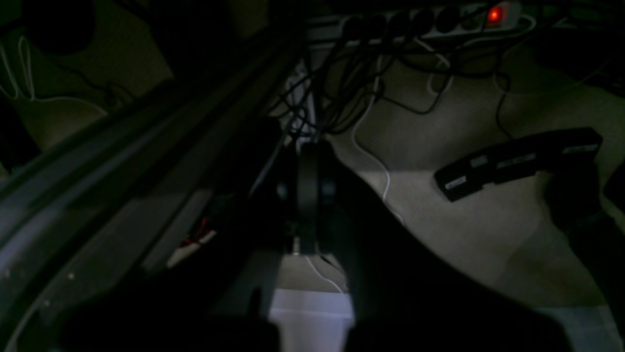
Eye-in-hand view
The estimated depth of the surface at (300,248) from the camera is 95 millimeters.
